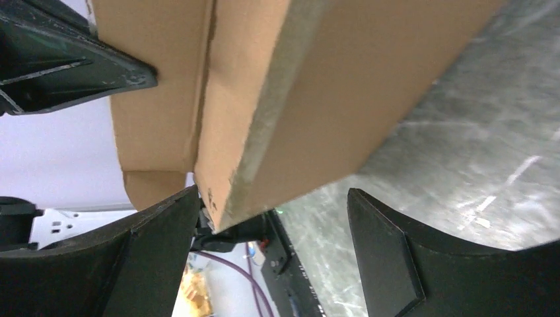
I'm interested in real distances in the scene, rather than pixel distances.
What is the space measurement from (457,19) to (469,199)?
141mm

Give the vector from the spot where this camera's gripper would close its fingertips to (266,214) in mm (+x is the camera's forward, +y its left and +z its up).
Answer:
(385, 29, -88)

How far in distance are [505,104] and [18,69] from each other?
32.4cm

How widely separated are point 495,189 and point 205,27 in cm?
23.9

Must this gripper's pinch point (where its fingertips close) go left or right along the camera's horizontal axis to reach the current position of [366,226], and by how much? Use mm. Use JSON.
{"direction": "right", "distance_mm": 38}

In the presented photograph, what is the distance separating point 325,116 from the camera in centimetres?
18.9

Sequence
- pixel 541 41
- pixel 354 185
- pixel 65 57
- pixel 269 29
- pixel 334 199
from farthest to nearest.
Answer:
pixel 334 199 → pixel 354 185 → pixel 541 41 → pixel 65 57 → pixel 269 29

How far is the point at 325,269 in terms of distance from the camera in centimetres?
39.8

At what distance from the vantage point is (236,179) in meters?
0.19

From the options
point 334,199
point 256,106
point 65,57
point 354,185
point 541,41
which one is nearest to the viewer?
point 256,106

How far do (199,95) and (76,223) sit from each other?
0.32 m

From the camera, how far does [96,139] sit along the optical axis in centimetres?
61.3

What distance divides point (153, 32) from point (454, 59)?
0.775ft

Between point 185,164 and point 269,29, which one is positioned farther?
point 185,164

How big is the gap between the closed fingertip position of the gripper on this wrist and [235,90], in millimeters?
60

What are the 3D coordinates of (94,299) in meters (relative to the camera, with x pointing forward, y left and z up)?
(0.068, 0.046, -0.034)

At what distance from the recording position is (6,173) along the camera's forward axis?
59.1 centimetres

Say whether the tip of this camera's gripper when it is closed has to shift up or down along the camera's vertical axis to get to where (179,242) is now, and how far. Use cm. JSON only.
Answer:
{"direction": "down", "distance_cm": 1.8}

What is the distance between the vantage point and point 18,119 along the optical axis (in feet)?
1.75

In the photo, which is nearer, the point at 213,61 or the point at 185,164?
the point at 213,61

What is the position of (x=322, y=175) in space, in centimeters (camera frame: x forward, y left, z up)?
(28.2, -3.7, -1.8)

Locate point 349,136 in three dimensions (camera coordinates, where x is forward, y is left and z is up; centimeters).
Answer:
(24.5, -5.5, 1.8)

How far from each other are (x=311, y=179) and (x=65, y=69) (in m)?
0.20

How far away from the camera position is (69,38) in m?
0.15

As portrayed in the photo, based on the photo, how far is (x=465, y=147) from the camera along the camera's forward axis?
0.784 feet

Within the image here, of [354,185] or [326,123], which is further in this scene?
[354,185]

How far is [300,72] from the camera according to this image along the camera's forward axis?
139mm
